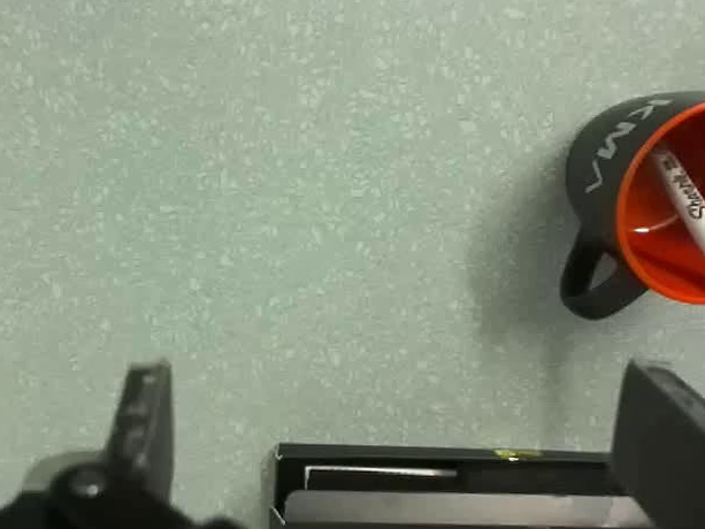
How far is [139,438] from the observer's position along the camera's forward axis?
12.5cm

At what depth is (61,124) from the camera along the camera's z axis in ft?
1.397

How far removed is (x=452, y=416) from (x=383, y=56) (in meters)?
0.209

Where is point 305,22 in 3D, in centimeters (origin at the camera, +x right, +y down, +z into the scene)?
(-2.4, -12.1, 42.7)

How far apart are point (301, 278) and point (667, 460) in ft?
1.078

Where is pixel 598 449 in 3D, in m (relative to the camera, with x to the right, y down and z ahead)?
(0.142, 0.109, 0.519)

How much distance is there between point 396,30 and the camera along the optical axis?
43.3 centimetres

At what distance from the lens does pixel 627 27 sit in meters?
0.447

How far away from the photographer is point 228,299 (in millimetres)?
466

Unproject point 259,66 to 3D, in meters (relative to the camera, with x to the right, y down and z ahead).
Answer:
(-0.048, -0.101, 0.430)

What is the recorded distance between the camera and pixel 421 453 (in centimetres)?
49.6

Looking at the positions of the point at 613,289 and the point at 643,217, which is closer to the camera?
the point at 613,289

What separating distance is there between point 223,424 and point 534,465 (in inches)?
6.97

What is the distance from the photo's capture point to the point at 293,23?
1.398 ft

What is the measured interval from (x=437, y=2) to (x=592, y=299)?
0.533 feet

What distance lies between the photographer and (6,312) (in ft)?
1.482

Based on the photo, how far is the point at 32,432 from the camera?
1.558 ft

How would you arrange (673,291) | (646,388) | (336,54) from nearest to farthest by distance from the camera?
(646,388), (673,291), (336,54)

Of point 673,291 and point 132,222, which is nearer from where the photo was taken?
point 673,291

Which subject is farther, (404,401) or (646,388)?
(404,401)

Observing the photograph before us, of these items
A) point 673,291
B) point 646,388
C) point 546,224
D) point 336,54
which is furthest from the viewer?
point 546,224
